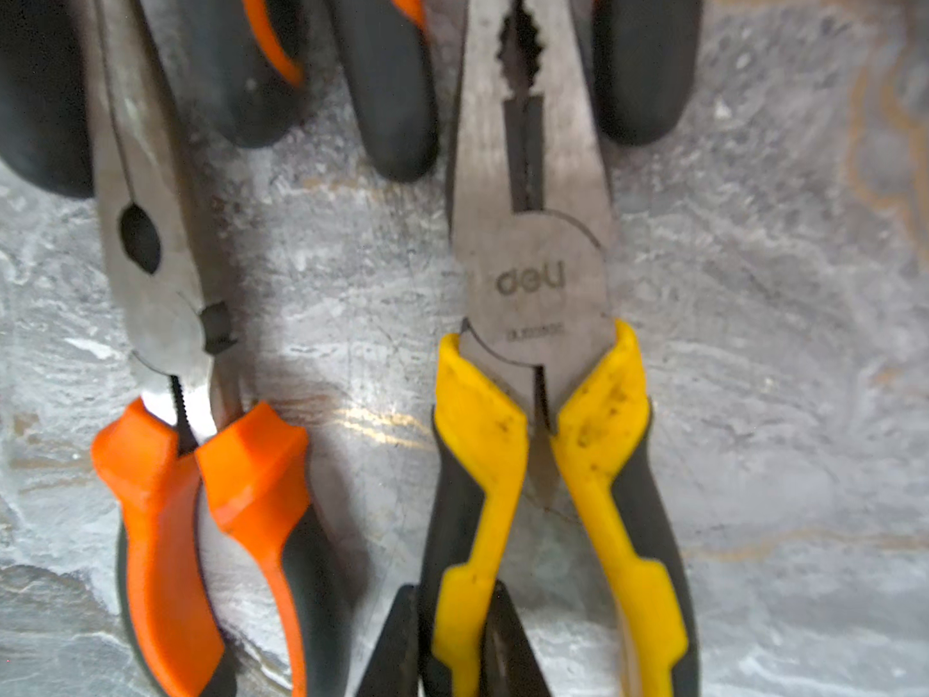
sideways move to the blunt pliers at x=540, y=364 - Right: 13 millimetres.
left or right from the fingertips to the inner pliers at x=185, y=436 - Left.
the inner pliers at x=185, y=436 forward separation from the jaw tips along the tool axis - 9 millimetres.
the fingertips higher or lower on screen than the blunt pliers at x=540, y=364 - Lower.
